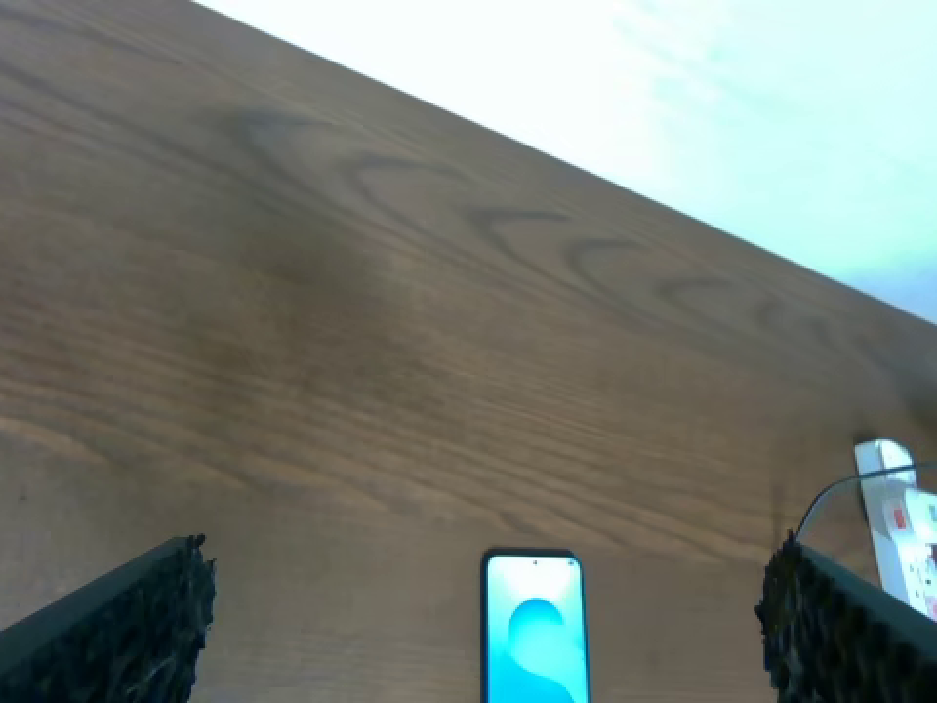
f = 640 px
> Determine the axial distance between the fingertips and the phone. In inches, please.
8.7 inches
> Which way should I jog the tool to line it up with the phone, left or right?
Right
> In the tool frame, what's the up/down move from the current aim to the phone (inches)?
10.6 inches down
